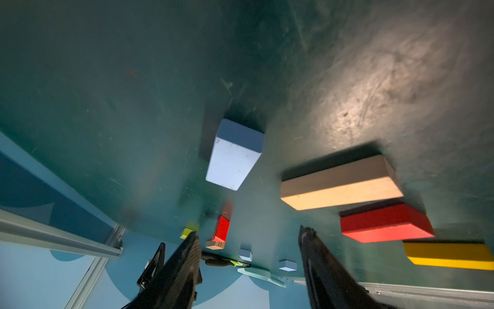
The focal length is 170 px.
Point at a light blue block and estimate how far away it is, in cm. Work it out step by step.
Pixel: (239, 142)
Edge pixels: (212, 148), (254, 163)
Apparent span = sqrt((254 - 212)^2 + (163 - 148)^2) = 45 px
Physical span ≈ 2.8 cm
Distance = focal length * physical span / apparent span = 170 * 2.8 / 45 = 10.6 cm
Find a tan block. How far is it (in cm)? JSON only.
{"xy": [364, 180], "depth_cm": 10.0}
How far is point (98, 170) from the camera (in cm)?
22.6
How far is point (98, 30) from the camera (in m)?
0.083
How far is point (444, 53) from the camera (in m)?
0.061
